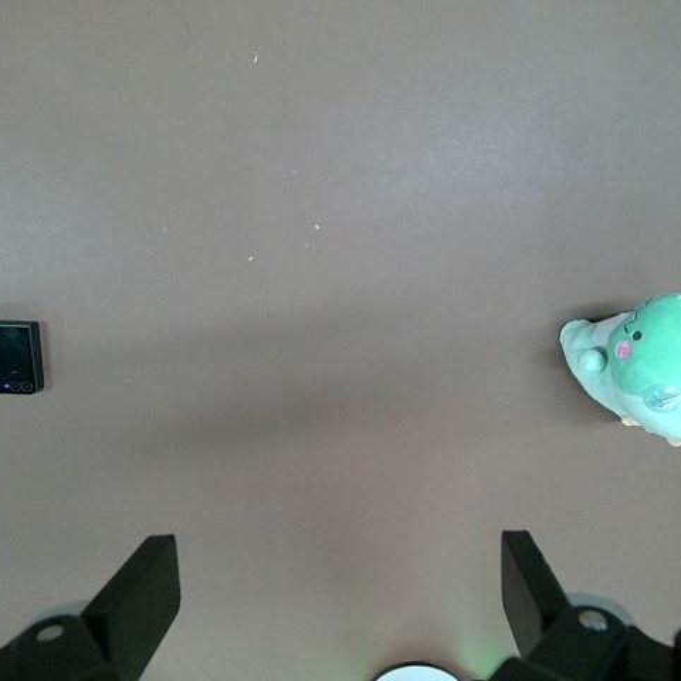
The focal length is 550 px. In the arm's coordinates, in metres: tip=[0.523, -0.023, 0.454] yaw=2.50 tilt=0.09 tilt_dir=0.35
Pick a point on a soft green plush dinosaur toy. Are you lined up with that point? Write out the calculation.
Soft green plush dinosaur toy: at (661, 362)
Where the gripper would land: (383, 317)
Offset right in the picture ~ 0.230 m
Offset up in the picture ~ -0.013 m
Picture right, in the arm's axes = (cos(yaw), sin(yaw)) = (cos(2.50), sin(2.50)) = (-0.801, 0.598)
Picture up, in the arm's axes = (-sin(yaw), cos(yaw)) = (-0.598, -0.801)
Move = offset right * picture right + offset up * picture up = 0.230 * (-0.801, 0.598) + (-0.013) * (-0.598, -0.801) = (-0.176, 0.148) m
New position = tip + move = (0.523, -0.023) + (-0.176, 0.148) = (0.347, 0.125) m
Length of the move = sqrt((-0.176)**2 + 0.148**2) = 0.230 m
Lined up (within 0.02 m)? 0.230 >= 0.02, so no
